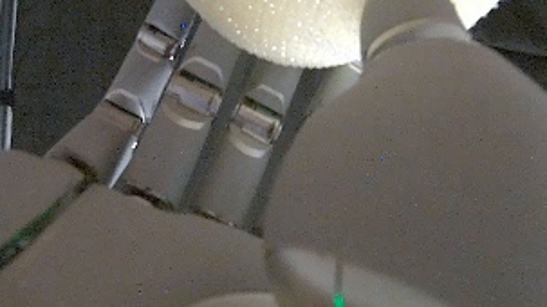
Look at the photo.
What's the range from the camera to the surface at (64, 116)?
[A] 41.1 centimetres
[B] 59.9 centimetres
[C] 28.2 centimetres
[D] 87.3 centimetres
[B]
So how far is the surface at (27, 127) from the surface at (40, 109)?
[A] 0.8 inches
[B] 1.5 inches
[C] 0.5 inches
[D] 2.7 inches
[B]
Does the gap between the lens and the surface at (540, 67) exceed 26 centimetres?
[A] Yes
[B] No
[A]
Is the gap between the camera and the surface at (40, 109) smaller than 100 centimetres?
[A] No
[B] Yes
[B]
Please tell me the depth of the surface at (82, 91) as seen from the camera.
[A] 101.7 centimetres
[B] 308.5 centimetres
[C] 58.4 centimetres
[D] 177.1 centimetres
[C]
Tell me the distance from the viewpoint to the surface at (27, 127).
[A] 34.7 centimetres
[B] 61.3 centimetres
[B]
